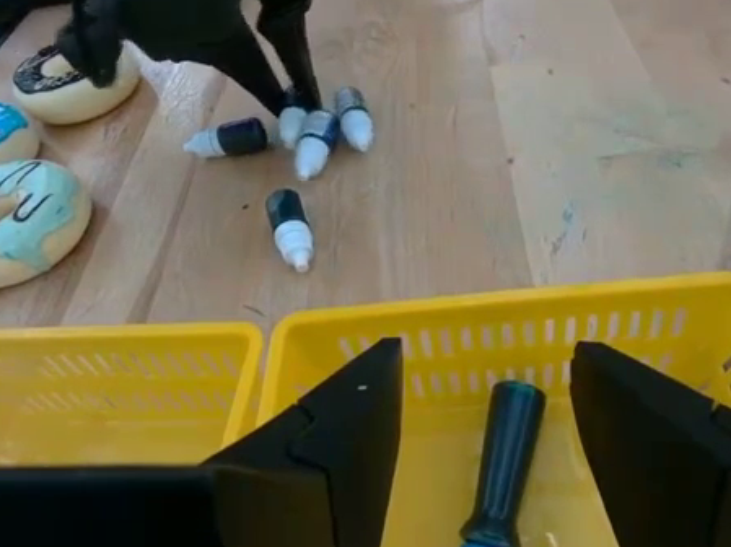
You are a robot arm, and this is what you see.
The arm brings its fingertips to the yellow basket at [93, 394] by translating the gripper 145 millimeters left, 62 millimeters down and 79 millimeters forward.
The forward offset of the small bottle at [285, 209] from the gripper's fingertips along the gripper's pointing direction is 162 millimeters.
The small bottle at [285, 209] lies to the gripper's left.
